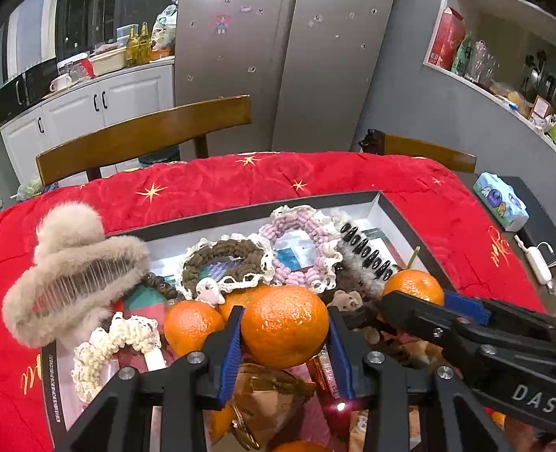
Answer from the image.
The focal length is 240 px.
- Where along the depth axis is the surface at [234, 272], counting from the camera?
- The range from the camera to the surface at [234, 272] is 13.4 cm.
- From where this photo was taken, how far away is the surface at [200, 81]?
- From the lens, the surface at [200, 81] is about 79.1 cm away.
- How far off is the surface at [420, 167] from whoever took this picture?
- From where the picture was taken, the surface at [420, 167] is about 37.1 cm away.
- Can you tell how far the surface at [206, 71] is from the camera?
- From where the picture was taken, the surface at [206, 71] is about 76.7 cm away.
- Tell me the distance from the viewpoint to the surface at [131, 149].
- The camera is separated from the surface at [131, 149] by 43.5 cm.
